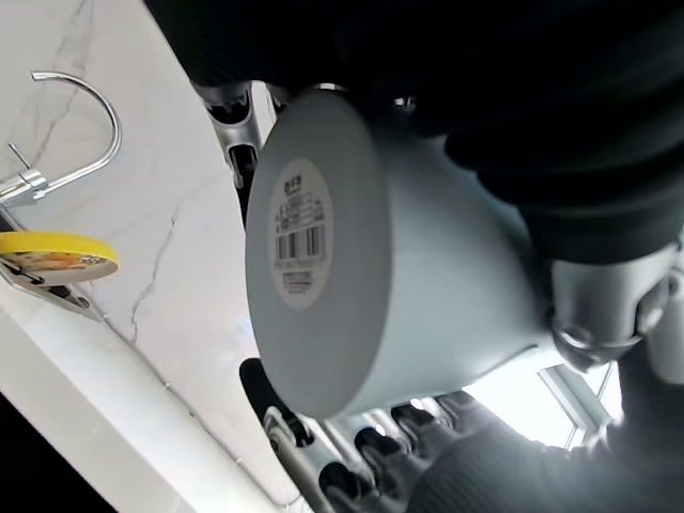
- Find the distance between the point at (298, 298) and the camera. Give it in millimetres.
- 87 millimetres.
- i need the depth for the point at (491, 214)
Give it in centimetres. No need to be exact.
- 7 centimetres.
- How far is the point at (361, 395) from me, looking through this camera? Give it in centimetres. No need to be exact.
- 7 centimetres.
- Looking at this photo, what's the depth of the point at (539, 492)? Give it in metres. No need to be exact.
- 0.09 metres.
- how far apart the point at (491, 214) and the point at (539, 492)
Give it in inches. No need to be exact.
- 3 inches.
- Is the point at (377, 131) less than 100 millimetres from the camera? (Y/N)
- Y.
